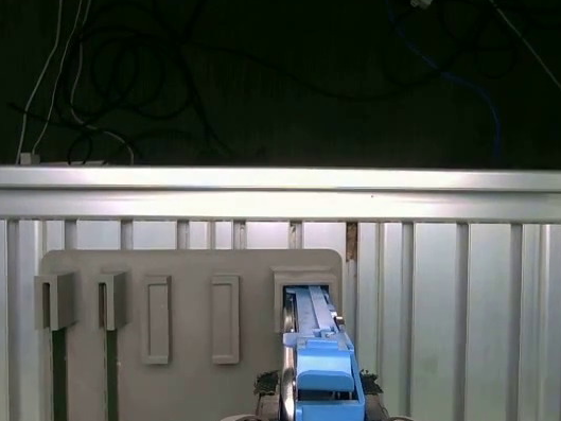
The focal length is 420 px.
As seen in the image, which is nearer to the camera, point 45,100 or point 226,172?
point 226,172

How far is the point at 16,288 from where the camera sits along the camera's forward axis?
29.4cm

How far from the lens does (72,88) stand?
113.5 cm

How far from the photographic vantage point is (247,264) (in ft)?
0.943

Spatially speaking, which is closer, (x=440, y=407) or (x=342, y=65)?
(x=440, y=407)

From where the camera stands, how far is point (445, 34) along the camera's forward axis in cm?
113.6

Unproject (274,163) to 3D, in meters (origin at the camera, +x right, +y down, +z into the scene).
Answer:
(-0.017, -0.123, 1.124)

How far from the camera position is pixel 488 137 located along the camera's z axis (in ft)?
3.737

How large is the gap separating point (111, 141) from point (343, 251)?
38.82 inches

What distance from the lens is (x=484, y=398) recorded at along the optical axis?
296 millimetres

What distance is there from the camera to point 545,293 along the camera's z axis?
0.978 feet

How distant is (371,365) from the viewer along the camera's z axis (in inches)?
11.62

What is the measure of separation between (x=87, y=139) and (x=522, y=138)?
1.176 m

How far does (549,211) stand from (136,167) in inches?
11.74

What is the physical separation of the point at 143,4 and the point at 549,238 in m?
1.151

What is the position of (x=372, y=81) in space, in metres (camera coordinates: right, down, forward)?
(0.247, -0.345, 1.133)

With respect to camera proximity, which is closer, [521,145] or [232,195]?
[232,195]

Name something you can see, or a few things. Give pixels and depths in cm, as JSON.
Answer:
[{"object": "grey holder", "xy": [191, 288], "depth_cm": 28.6}, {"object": "disk", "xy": [322, 379], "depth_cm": 12.5}]
